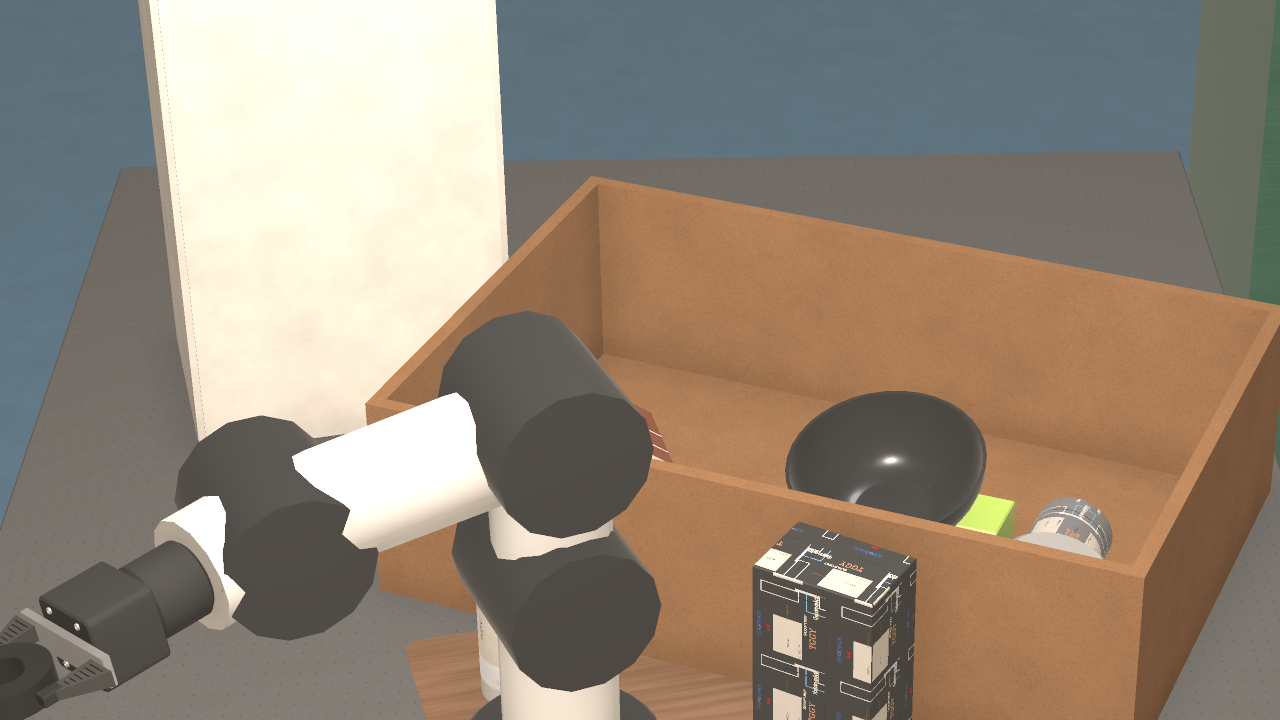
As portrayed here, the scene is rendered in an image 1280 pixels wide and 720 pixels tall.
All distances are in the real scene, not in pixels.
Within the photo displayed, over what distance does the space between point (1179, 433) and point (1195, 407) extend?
29mm

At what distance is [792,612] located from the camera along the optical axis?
2107mm

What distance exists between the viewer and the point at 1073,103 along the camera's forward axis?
191.45 inches

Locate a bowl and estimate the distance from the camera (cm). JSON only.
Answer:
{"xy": [892, 456], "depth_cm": 241.2}

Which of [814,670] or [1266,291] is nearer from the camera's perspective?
[814,670]

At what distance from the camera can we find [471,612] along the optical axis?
7.680 feet

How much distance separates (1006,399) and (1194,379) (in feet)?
0.54

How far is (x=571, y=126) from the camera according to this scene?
15.850 ft

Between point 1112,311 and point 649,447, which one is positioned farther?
point 1112,311

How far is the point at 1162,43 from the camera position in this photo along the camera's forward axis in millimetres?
5049

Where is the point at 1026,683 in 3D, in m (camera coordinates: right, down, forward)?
(0.272, 0.228, 2.150)

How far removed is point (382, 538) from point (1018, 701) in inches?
18.78

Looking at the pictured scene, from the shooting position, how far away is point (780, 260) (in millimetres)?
2542

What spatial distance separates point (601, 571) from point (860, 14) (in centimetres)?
326.3

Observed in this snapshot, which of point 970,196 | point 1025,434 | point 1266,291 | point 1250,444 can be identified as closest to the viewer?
point 1250,444

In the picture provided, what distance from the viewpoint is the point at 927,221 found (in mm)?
2871

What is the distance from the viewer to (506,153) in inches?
187.18

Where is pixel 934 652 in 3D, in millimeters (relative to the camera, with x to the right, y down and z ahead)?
(210, 208, 2171)
